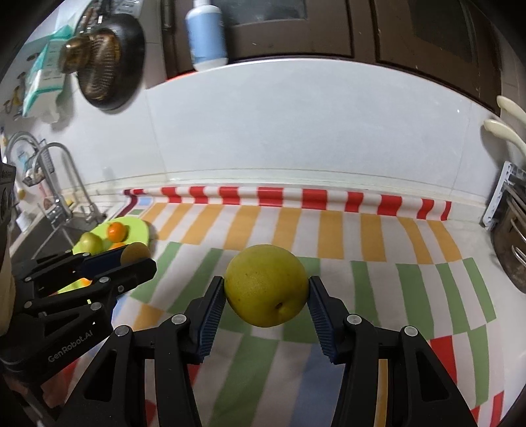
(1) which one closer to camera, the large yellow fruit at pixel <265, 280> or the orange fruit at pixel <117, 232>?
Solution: the large yellow fruit
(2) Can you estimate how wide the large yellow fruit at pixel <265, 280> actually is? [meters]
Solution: 0.045 meters
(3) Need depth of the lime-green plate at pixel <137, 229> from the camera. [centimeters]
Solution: 31.4 centimeters
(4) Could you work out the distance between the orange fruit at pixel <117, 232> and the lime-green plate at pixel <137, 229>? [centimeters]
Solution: 4.1 centimeters
